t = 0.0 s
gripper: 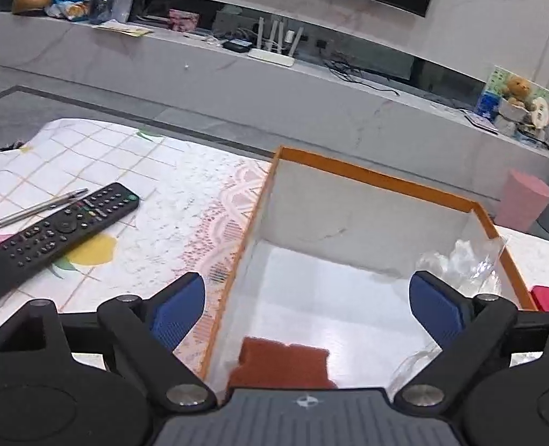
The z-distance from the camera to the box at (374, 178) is 0.37 m.
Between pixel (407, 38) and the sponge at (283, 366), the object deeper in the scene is pixel (407, 38).
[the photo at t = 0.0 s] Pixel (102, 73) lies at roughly 1.66 m from the camera.
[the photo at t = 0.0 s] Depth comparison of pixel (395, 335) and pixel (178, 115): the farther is pixel (178, 115).
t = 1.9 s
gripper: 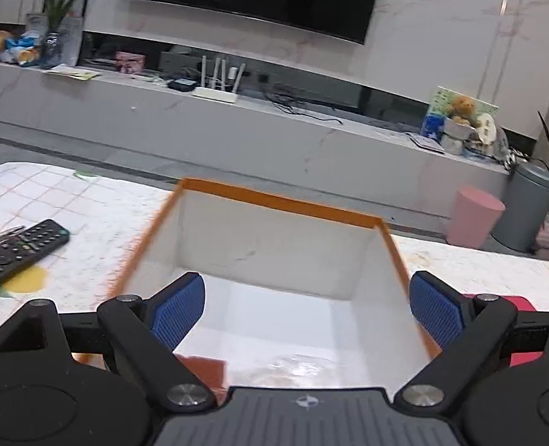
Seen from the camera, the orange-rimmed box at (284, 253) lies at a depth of 0.42 m.
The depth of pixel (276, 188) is 1.71 m.
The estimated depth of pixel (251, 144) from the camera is 1.69 m.
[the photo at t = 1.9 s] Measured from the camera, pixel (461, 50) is 1.67 m away.
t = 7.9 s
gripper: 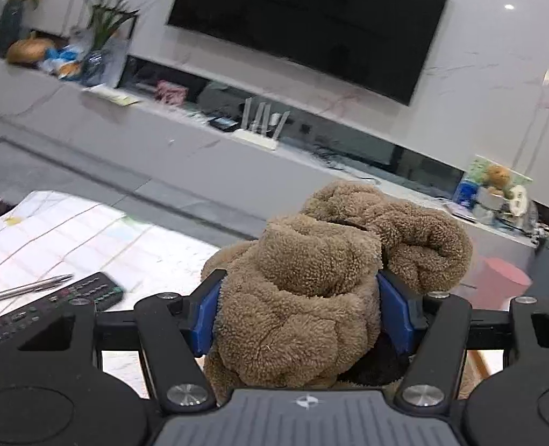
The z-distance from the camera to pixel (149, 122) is 1.65 m.
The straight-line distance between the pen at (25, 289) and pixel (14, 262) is 0.05 m.
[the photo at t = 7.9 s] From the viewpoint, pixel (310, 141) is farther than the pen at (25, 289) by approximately 1.50 m.
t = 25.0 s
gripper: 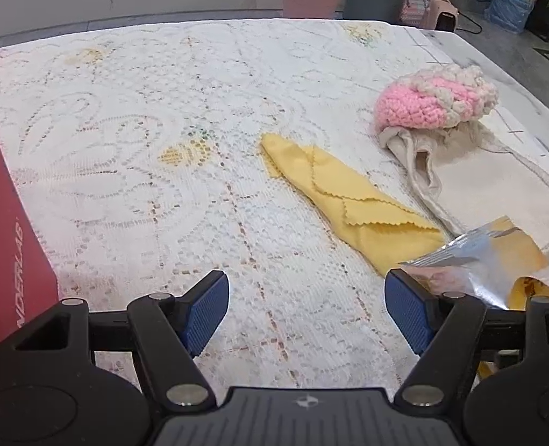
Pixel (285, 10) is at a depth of 1.23 m.
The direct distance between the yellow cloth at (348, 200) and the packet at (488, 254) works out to 0.09 m.
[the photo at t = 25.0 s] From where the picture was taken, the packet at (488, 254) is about 0.19 m away.
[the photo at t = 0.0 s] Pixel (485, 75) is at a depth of 1.64 m.
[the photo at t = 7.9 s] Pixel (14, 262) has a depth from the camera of 0.39 m.
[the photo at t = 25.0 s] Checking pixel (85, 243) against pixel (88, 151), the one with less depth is pixel (85, 243).
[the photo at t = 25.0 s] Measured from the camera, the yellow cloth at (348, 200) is 0.24 m away.
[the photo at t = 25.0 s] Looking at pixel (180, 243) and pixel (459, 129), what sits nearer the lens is pixel (180, 243).
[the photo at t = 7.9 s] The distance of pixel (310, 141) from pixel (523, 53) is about 1.16 m.
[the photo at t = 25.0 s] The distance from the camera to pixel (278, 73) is 0.35 m.
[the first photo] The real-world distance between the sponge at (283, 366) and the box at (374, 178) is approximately 0.20 m.
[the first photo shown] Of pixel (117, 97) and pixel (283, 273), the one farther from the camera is pixel (117, 97).
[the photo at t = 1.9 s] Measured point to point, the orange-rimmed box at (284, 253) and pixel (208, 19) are 1.60 m apart.
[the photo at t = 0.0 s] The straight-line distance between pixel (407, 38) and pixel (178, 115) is 1.08 m.
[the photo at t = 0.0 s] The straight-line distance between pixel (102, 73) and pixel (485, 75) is 1.82 m.
